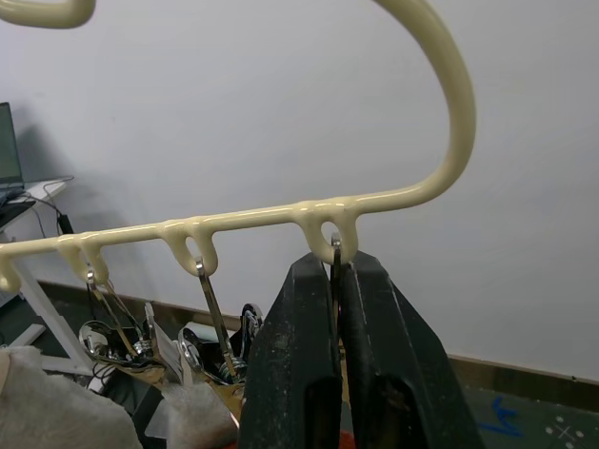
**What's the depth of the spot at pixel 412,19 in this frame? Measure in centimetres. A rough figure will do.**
6cm

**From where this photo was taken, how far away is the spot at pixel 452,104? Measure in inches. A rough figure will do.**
3in

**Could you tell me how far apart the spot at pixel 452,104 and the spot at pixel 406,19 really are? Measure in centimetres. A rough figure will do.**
2cm

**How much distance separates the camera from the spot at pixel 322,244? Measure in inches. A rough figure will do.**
4in

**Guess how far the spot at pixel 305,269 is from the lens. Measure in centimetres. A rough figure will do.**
8cm

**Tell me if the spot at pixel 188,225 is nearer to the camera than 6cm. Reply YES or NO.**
NO

